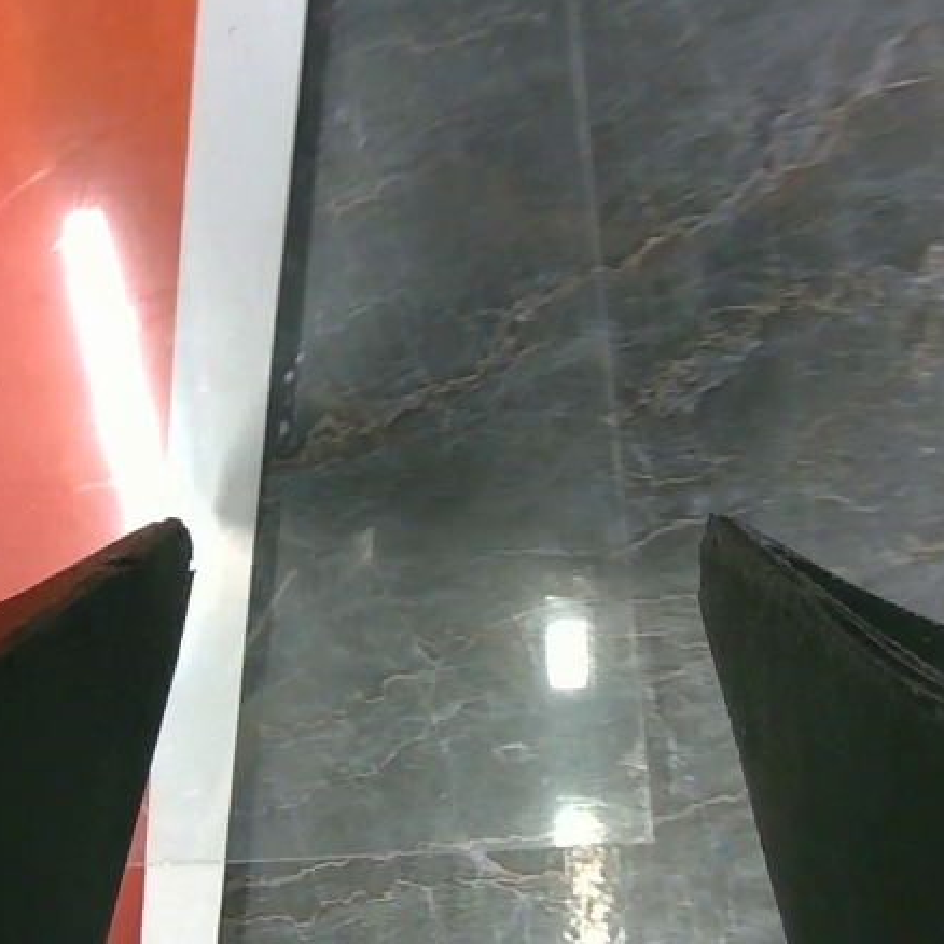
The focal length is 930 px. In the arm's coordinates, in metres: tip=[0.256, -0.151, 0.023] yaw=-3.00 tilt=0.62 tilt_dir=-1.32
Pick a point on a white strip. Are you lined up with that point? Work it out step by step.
White strip: at (233, 151)
Going straight down, the gripper lands at: (448, 504)
Error right in the image ≈ -0.033 m
Error up in the image ≈ 0.060 m
Image right, in the arm's axes = (cos(yaw), sin(yaw)) = (cos(-3.00), sin(-3.00)) = (-0.990, -0.141)
Image up, in the arm's axes = (-sin(yaw), cos(yaw)) = (0.141, -0.990)
Move = error right * image right + error up * image up = -0.033 * (-0.990, -0.141) + 0.060 * (0.141, -0.990) = (0.041, -0.055) m
Goal = tip + move = (0.256, -0.151) + (0.041, -0.055) = (0.297, -0.206) m
Length of the move = sqrt(0.041^2 + (-0.055)^2) = 0.069 m
Lined up (within 0.02 m)? 0.069 >= 0.02, so no
